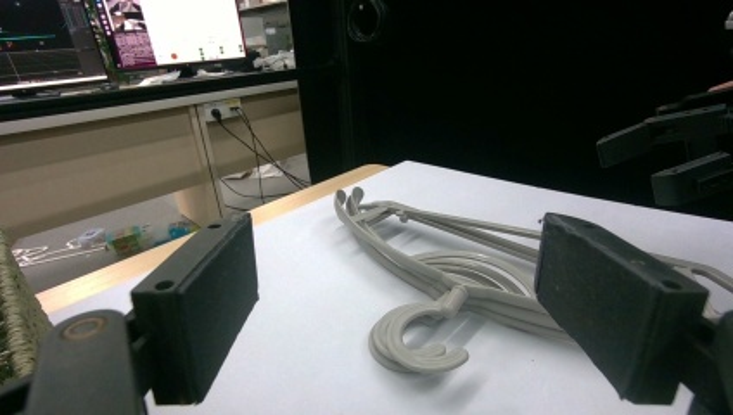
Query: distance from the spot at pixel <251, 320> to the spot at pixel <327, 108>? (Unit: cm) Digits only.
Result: 127
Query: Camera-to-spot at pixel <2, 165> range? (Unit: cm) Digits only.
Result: 124
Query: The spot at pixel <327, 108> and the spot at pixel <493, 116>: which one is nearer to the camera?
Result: spot at pixel <493, 116>
